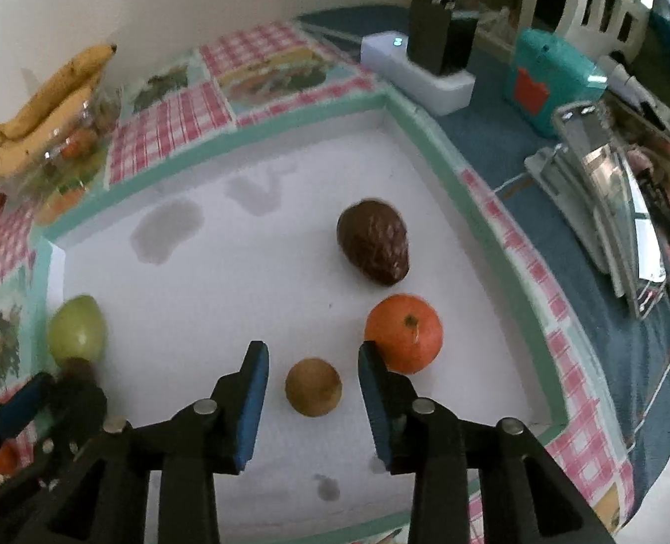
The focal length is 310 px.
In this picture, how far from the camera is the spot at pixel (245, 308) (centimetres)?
It's about 16.3cm away.
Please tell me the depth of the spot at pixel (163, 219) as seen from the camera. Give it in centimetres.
Maybe 19.0cm.
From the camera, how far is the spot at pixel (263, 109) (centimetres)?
Around 22.3cm.
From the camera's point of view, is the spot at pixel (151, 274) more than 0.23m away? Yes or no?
no
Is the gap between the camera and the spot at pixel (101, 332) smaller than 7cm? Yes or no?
no
